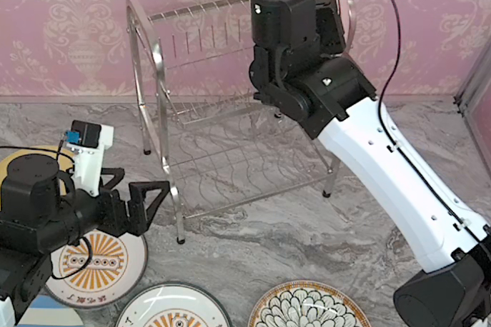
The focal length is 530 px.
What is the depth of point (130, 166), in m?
1.117
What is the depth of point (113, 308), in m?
0.916
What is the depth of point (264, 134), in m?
1.174
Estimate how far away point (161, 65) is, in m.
0.759
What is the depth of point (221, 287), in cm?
94.4
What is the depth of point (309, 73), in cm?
57.2
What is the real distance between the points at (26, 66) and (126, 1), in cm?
30.6
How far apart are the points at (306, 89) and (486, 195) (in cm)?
71.7
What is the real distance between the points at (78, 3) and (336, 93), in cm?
68.7
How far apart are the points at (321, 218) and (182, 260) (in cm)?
28.5
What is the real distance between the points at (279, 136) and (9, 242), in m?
0.711
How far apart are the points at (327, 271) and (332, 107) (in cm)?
50.4
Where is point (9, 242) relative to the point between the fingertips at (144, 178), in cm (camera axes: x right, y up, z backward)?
-14.0, -6.3, 16.2
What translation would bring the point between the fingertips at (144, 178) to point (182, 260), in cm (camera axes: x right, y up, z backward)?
5.5, -16.3, -21.5
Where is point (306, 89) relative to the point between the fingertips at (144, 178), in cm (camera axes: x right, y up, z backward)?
18.7, 10.5, 20.5
